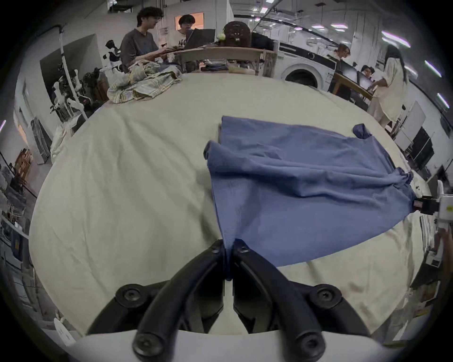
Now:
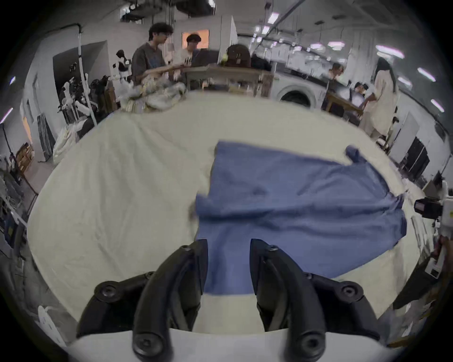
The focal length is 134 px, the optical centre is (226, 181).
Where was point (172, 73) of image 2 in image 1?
[165, 58]
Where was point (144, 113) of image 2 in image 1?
[133, 103]
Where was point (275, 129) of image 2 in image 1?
[285, 112]
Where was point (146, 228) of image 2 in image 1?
[136, 253]
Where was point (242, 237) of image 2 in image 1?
hidden
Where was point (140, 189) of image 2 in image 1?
[125, 202]
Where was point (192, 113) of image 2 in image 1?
[187, 96]
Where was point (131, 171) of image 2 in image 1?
[116, 178]
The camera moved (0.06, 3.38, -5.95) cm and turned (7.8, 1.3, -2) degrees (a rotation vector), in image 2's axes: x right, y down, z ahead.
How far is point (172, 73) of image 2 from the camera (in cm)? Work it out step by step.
Match in image 1: (165, 58)
Lens distortion: too large to triangulate
Depth ≈ 95.1 cm
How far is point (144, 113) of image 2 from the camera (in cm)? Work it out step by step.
Match in image 1: (133, 103)
Lens distortion: too large to triangulate
Depth ≈ 46.3 cm
